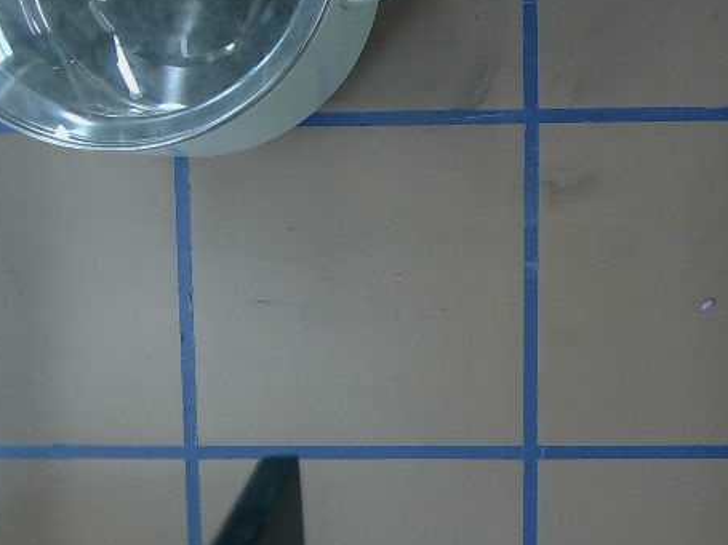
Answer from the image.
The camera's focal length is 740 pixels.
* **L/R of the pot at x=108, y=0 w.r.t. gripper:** Left.
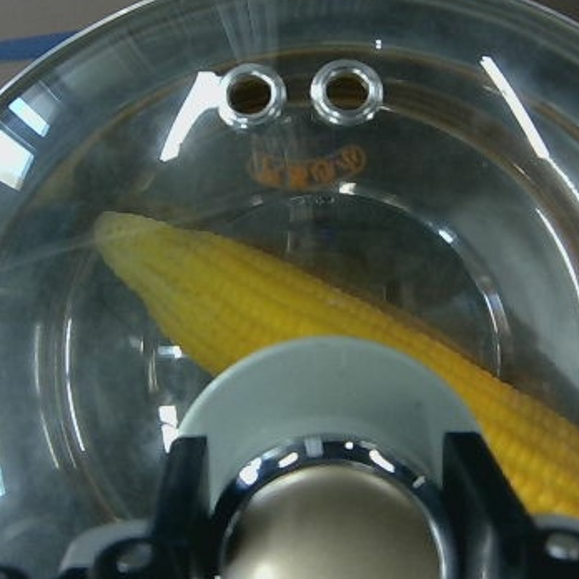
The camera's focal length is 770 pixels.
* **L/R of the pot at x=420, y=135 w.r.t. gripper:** Right.
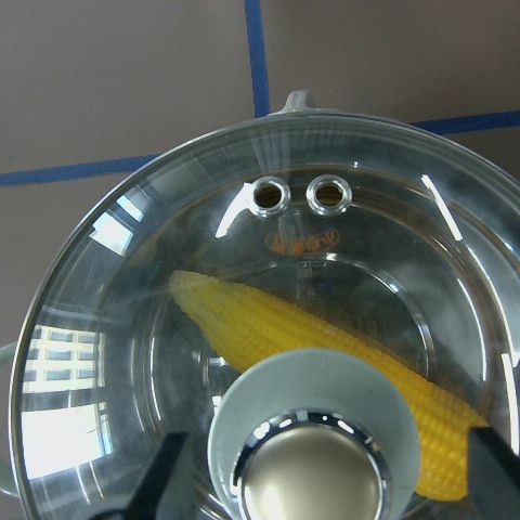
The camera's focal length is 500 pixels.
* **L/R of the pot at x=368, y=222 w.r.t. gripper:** Right.
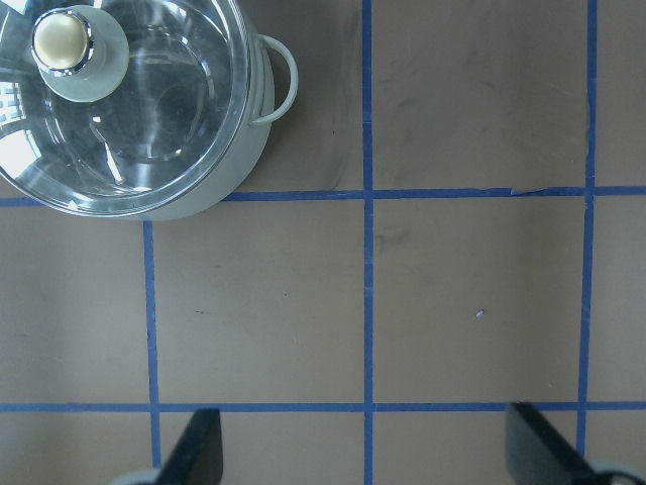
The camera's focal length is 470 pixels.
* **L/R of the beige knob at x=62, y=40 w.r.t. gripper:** Left.
